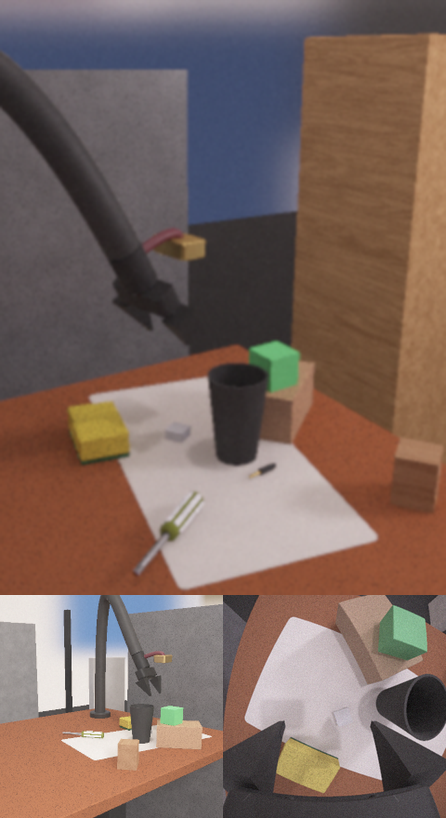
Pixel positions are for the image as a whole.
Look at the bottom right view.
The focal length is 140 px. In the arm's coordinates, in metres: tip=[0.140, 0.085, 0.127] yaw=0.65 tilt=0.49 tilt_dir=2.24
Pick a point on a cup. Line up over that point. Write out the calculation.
Cup: at (419, 706)
Going straight down, the gripper lands at: (326, 709)
Offset right in the picture ≈ 0.145 m
Offset up in the picture ≈ 0.008 m
Picture right, in the arm's axes = (cos(yaw), sin(yaw)) = (cos(0.65), sin(0.65)) = (0.796, 0.605)
Picture up, in the arm's axes = (-sin(yaw), cos(yaw)) = (-0.605, 0.796)
Move = offset right × picture right + offset up × picture up = 0.145 × (0.796, 0.605) + 0.008 × (-0.605, 0.796) = (0.111, 0.094) m
Target = tip + move = (0.140, 0.085) + (0.111, 0.094) = (0.251, 0.179) m
Distance to move = √(0.111² + 0.094²) = 0.145 m
Lined up already (within 0.02 m)? 0.145 ≥ 0.02, so no
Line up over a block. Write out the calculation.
Block: at (343, 717)
Going straight down, the gripper lands at: (326, 709)
Offset right in the picture ≈ 0.028 m
Offset up in the picture ≈ -0.011 m
Picture right, in the arm's axes = (cos(yaw), sin(yaw)) = (cos(0.65), sin(0.65)) = (0.796, 0.605)
Picture up, in the arm's axes = (-sin(yaw), cos(yaw)) = (-0.605, 0.796)
Move = offset right × picture right + offset up × picture up = 0.028 × (0.796, 0.605) + (-0.011) × (-0.605, 0.796) = (0.029, 0.008) m
Target = tip + move = (0.140, 0.085) + (0.029, 0.008) = (0.169, 0.093) m
Distance to move = √(0.029² + 0.008²) = 0.030 m
Lined up already (within 0.02 m)? 0.030 ≥ 0.02, so no
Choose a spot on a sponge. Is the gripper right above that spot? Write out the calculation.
Sponge: at (307, 765)
Going straight down, the gripper lands at: (326, 709)
Offset right in the picture ≈ -0.030 m
Offset up in the picture ≈ -0.089 m
Picture right, in the arm's axes = (cos(yaw), sin(yaw)) = (cos(0.65), sin(0.65)) = (0.796, 0.605)
Picture up, in the arm's axes = (-sin(yaw), cos(yaw)) = (-0.605, 0.796)
Move = offset right × picture right + offset up × picture up = -0.030 × (0.796, 0.605) + (-0.089) × (-0.605, 0.796) = (0.030, -0.089) m
Target = tip + move = (0.140, 0.085) + (0.030, -0.089) = (0.170, -0.004) m
Distance to move = √(0.030² + (-0.089)²) = 0.094 m
Lined up (within 0.02 m)? 0.094 ≥ 0.02, so no
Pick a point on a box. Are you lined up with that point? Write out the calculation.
Box: at (366, 634)
Going straight down, the gripper lands at: (326, 709)
Offset right in the picture ≈ 0.055 m
Offset up in the picture ≈ 0.107 m
Picture right, in the arm's axes = (cos(yaw), sin(yaw)) = (cos(0.65), sin(0.65)) = (0.796, 0.605)
Picture up, in the arm's axes = (-sin(yaw), cos(yaw)) = (-0.605, 0.796)
Move = offset right × picture right + offset up × picture up = 0.055 × (0.796, 0.605) + 0.107 × (-0.605, 0.796) = (-0.021, 0.118) m
Target = tip + move = (0.140, 0.085) + (-0.021, 0.118) = (0.119, 0.203) m
Distance to move = √((-0.021)² + 0.118²) = 0.120 m
Lined up (within 0.02 m)? 0.120 ≥ 0.02, so no
